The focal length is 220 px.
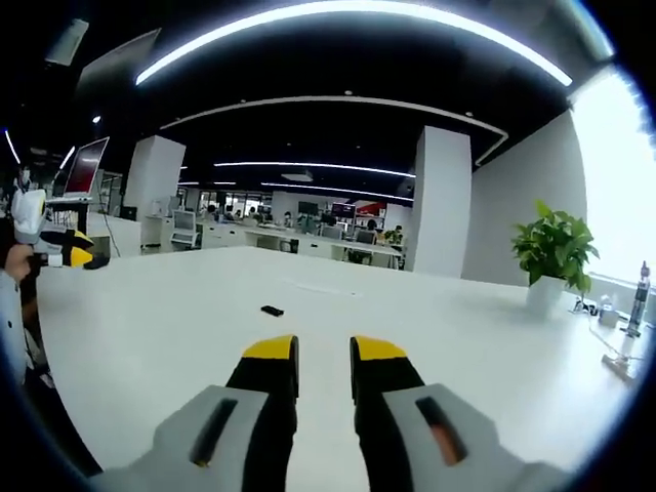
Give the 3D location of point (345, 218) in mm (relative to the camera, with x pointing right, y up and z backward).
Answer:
(401, 569, -4695)

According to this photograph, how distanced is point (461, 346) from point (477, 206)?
12.540ft

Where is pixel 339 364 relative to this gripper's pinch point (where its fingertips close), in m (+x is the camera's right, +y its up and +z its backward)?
(0.004, -0.098, -0.120)

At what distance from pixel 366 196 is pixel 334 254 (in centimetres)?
236.4

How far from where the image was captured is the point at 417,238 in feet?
9.098

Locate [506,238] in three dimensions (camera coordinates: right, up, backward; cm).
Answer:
(244.4, 9.0, -220.1)

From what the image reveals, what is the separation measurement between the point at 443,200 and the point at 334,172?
267.7 centimetres

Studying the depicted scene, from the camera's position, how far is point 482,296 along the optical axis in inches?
25.05

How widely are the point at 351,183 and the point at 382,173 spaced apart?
75.0 centimetres

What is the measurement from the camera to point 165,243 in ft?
10.039

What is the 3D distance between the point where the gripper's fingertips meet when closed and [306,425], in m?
0.109

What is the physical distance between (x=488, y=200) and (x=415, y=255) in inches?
66.54

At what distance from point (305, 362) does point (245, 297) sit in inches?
9.32

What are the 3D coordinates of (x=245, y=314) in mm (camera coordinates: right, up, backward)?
(-143, -121, -346)

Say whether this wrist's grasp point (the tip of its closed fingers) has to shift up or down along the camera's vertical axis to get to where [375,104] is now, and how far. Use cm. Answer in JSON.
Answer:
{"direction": "up", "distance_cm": 199.0}

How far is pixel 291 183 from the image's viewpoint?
4781mm

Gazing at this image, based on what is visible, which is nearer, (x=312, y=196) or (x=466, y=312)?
(x=466, y=312)

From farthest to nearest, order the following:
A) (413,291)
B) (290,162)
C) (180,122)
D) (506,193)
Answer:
(290,162) → (180,122) → (506,193) → (413,291)

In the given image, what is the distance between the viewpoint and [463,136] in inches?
103.20

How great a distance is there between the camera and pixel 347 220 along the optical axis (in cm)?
469.1

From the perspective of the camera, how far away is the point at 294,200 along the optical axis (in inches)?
188.66

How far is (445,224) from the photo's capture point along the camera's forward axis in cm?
268.6

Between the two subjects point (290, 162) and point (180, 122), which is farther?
point (290, 162)

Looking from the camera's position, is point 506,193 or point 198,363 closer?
point 198,363

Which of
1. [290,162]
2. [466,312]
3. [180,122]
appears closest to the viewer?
[466,312]

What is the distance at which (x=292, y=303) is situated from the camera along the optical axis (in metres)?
0.437

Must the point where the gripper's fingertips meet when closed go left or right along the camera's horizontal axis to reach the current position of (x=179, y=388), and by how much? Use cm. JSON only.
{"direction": "left", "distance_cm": 15.7}
